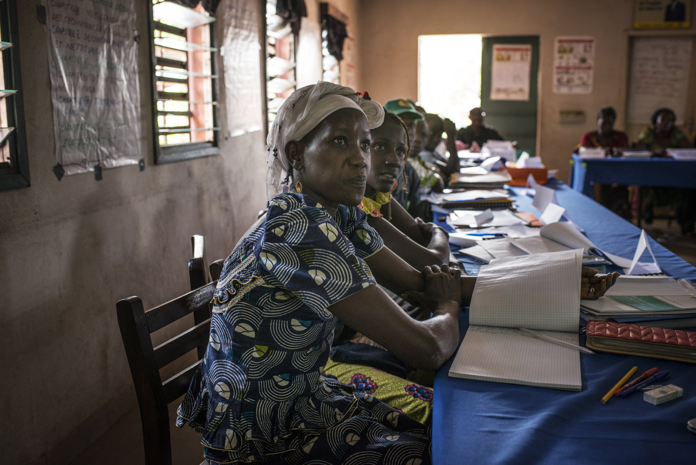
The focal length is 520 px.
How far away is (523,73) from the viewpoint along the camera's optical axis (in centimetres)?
755

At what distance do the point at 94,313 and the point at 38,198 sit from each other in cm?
53

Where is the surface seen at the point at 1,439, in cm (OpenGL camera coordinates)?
(-106, -63, -160)

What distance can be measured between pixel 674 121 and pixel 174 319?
7.08 m

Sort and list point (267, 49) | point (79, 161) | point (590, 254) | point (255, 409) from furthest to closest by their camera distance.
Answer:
point (267, 49), point (79, 161), point (590, 254), point (255, 409)

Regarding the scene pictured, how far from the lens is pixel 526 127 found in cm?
764

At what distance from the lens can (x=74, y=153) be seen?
1936mm

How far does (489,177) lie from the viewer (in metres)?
3.47

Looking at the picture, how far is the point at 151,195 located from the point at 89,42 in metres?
0.74

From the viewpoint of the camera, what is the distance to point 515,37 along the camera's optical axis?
751 cm

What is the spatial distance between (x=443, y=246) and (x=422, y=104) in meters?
6.79

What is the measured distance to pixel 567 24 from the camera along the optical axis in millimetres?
7352

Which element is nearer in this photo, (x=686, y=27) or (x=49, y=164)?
(x=49, y=164)

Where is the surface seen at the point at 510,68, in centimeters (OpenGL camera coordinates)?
(236, 237, -756)

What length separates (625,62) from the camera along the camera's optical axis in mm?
7262

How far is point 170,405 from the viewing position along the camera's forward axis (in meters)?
2.25

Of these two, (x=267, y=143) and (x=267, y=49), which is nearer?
(x=267, y=143)

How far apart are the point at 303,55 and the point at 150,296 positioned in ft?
11.4

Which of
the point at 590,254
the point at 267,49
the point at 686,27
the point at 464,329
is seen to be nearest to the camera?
the point at 464,329

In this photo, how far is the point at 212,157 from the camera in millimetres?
3258

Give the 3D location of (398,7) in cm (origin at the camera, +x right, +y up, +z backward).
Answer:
(75, 332, -771)

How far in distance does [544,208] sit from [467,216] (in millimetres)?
401

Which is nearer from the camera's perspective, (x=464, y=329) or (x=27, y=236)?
(x=464, y=329)
